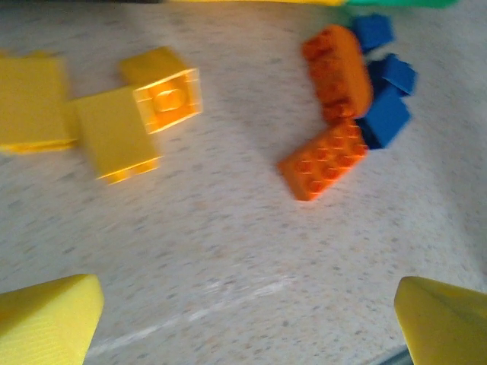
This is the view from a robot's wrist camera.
**Question:** Gust hitting the orange brick at (330, 155) on its centre-facing side: would it move right or left in the photo?
**Answer:** right

**Question:** From the camera's view, to sweep the blue brick at (373, 30) away from the gripper, do you sweep to the left?
**Answer:** no

**Question:** If x were measured rightward from the left edge, which of the orange brick at (330, 155) and the image centre would have the higher x, the centre or the object?
**Answer:** the object

